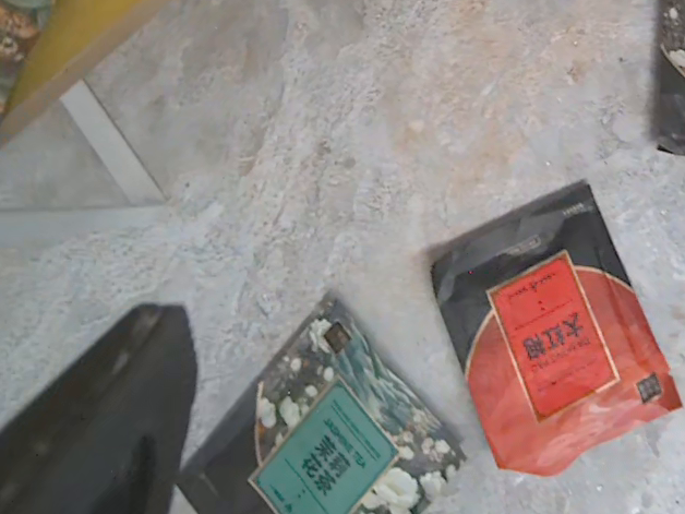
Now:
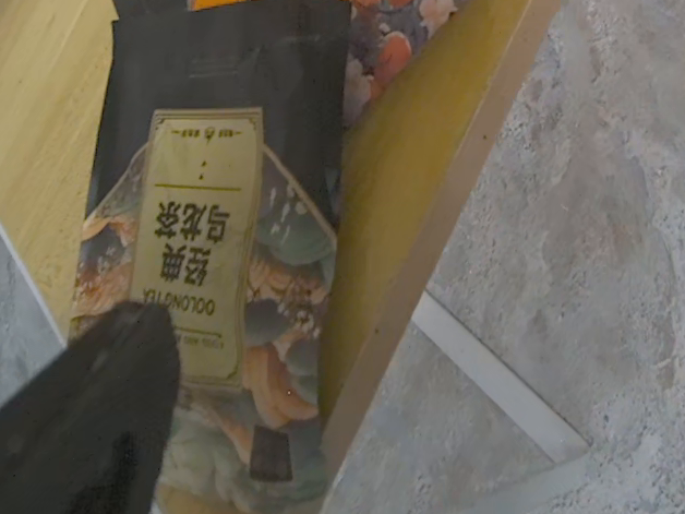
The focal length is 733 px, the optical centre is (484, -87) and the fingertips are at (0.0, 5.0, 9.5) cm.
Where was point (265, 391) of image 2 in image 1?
out of view
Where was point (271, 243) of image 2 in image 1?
out of view
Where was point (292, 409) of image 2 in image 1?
out of view
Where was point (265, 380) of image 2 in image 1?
out of view
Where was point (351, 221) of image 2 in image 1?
out of view
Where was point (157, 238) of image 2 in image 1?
out of view
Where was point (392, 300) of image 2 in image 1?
[86, 54]
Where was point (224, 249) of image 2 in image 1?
out of view
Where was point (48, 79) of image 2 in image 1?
out of view
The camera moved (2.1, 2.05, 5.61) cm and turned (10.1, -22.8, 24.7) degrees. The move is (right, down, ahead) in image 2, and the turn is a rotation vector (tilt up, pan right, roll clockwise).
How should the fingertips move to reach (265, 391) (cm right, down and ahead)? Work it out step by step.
In image 1: out of view, so can't triangulate
Estimated depth ≈ 13.2 cm
Right of the camera ≈ -3.9 cm
Down from the camera ≈ 8.0 cm
From the fingertips = (right, down, depth) - fingertips = (-3.9, 8.0, 13.2) - (0.0, 5.0, 9.5) = (-3.9, 3.0, 3.7) cm
Is that point where the fingertips would close? no
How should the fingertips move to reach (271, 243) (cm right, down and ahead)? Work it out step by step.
In image 1: out of view, so can't triangulate
Estimated depth ≈ 14.0 cm
Right of the camera ≈ -4.1 cm
Down from the camera ≈ 5.9 cm
From the fingertips = (right, down, depth) - fingertips = (-4.1, 5.9, 14.0) - (0.0, 5.0, 9.5) = (-4.1, 0.9, 4.5) cm
Is that point where the fingertips would close? no
